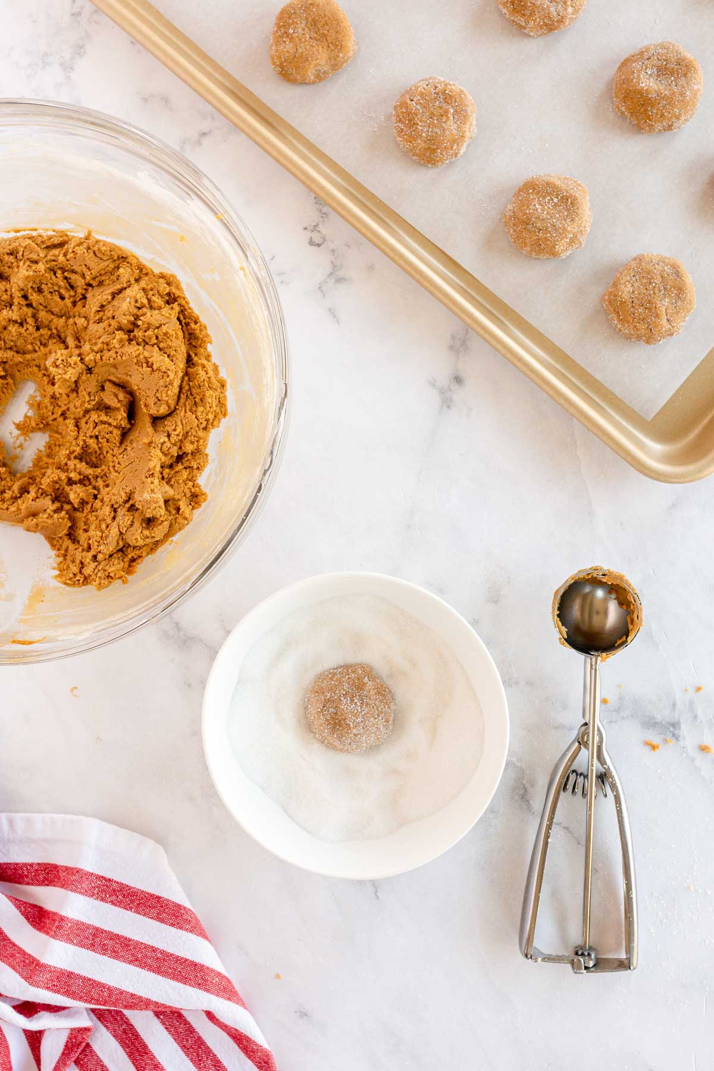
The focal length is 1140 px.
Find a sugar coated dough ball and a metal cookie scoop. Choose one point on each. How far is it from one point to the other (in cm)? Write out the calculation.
Sugar coated dough ball: at (650, 299), depth ≈ 50.5 cm
Metal cookie scoop: at (597, 637), depth ≈ 51.7 cm
Gap across the image ≈ 15.3 cm
Depth gap = 51.7 − 50.5 = 1.2 cm
Total distance = √(gap across the image² + depth gap²) = √(15.3² + 1.2²) = 15.3 cm
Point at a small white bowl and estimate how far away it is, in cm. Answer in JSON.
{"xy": [407, 836], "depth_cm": 51.7}
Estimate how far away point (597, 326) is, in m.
0.521
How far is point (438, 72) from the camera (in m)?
0.523
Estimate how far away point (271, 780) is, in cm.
52.4
